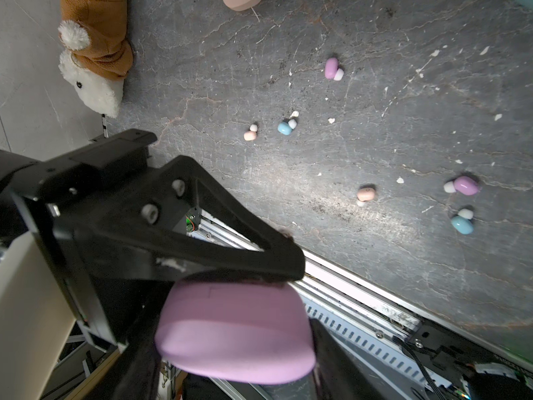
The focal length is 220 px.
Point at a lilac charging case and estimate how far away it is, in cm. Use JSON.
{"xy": [233, 331], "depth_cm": 7.4}
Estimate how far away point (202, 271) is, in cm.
8.4
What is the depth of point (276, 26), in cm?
30.3
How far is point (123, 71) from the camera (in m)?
0.441
